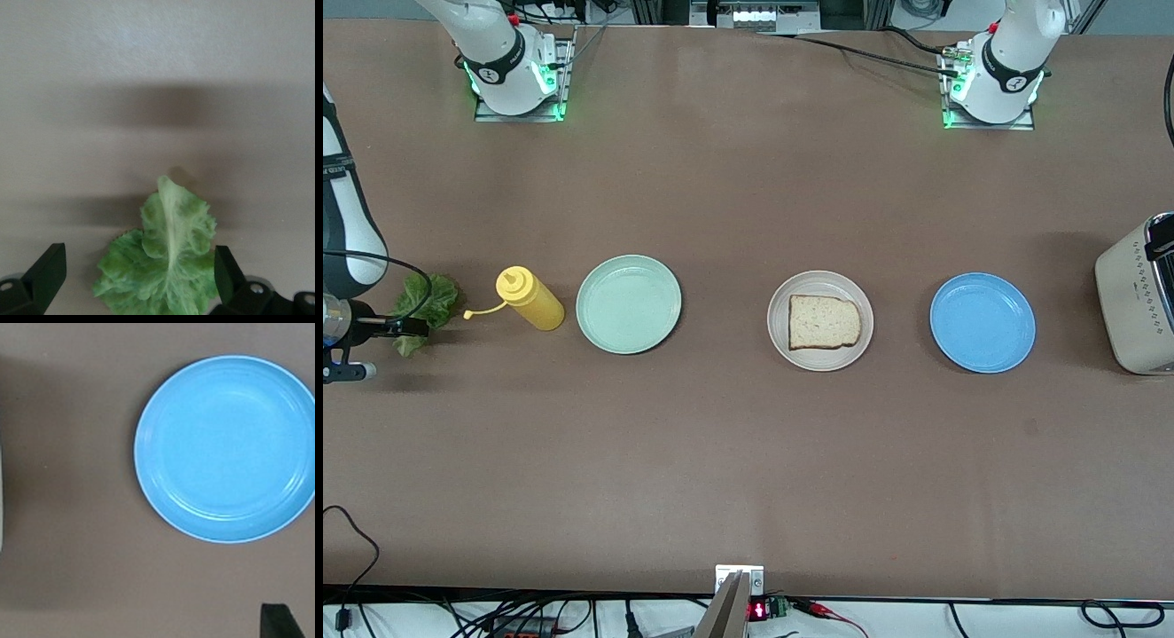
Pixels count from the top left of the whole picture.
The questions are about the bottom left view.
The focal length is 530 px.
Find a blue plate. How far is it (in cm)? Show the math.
Position in the image: (229, 449)
Edge pixels: (230, 356), (230, 543)
Span in pixels = 543 − 356 = 187 px
Physical span ≈ 19.8 cm
Depth = focal length × physical span ÷ span in pixels = 530 × 19.8 ÷ 187 = 56.1 cm
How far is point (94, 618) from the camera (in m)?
0.60
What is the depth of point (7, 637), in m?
0.61
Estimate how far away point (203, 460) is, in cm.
56.0
